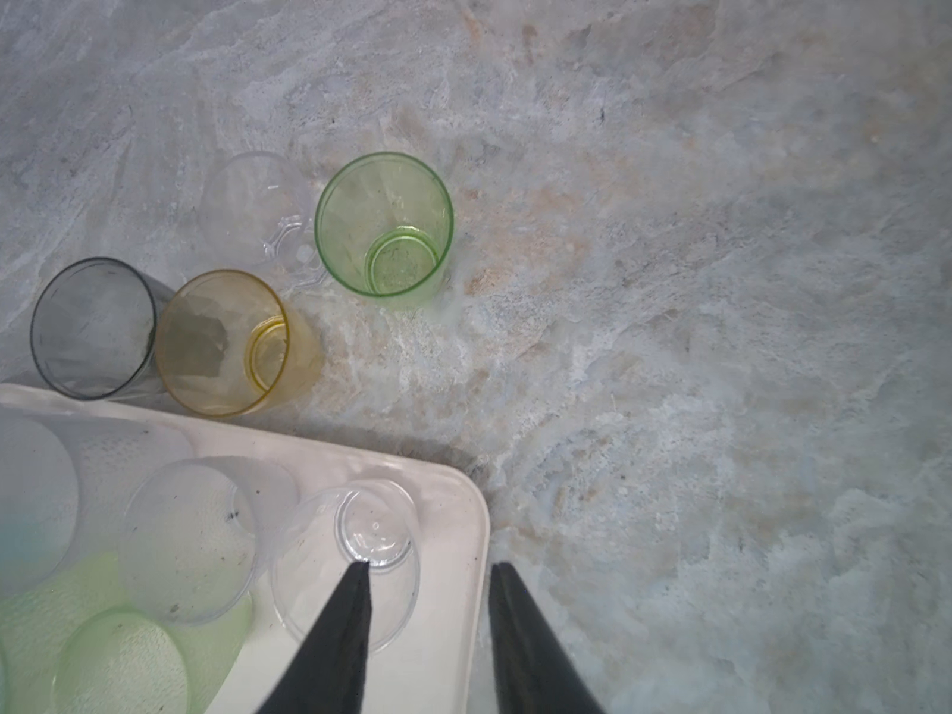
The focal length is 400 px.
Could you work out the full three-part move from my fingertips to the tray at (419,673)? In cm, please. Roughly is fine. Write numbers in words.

one centimetre to the left; twenty centimetres down; eight centimetres forward

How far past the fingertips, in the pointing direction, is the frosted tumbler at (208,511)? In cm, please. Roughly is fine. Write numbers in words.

eight centimetres

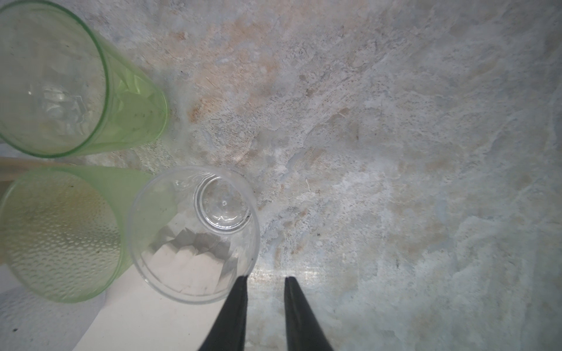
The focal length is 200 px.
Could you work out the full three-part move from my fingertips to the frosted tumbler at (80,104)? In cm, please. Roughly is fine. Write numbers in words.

sixteen centimetres to the left; six centimetres up; thirteen centimetres forward

